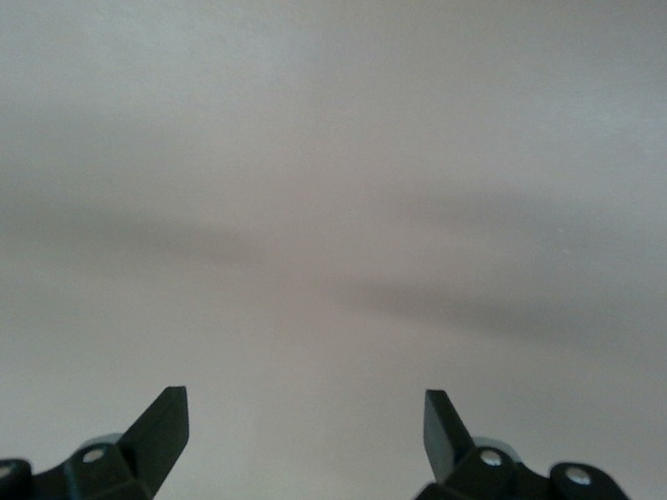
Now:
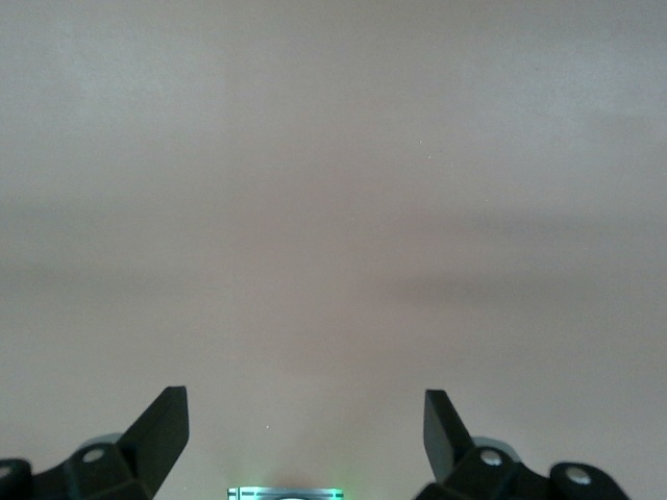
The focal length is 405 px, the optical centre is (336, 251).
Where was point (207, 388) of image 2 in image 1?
[213, 476]
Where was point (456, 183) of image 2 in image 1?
[598, 295]
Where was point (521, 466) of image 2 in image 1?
on the gripper
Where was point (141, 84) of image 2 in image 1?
[186, 92]
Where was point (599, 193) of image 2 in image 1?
out of view
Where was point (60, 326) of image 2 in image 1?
[40, 377]
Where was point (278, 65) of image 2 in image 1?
[387, 95]
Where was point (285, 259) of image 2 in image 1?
[341, 350]
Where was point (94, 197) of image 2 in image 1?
[102, 231]
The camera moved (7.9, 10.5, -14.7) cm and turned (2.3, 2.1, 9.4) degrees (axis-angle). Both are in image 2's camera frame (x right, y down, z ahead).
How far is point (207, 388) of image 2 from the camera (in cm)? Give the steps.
In image 1: (213, 476)
Lens distortion: small
With the camera's turn undone = (213, 476) rotated by (-2.3, -2.1, -9.4) degrees = (235, 519)
Shift in y = 519 - 388 = 131 px
Pixels from centre = 519 - 251 = 268 px
Depth = (focal length * move down - pixels from centre * move ahead) / shift = (405 * 10.5 - 268 * (-14.7)) / 131 = (4252.5 - (-3939.6)) / 131 = 8192.1 / 131 = 62.5 cm
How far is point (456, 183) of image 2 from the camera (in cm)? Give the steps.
In image 1: (598, 295)
Lens distortion: small
With the camera's turn undone = (598, 295) rotated by (-2.3, -2.1, -9.4) degrees = (583, 269)
Shift in x = 583 - 456 = 127 px
Pixels from centre = 583 - 336 = 247 px
Depth = (focal length * move right - pixels from centre * move ahead) / shift = (405 * 7.9 - 247 * (-14.7)) / 127 = (3199.5 - (-3630.9)) / 127 = 6830.4 / 127 = 53.8 cm
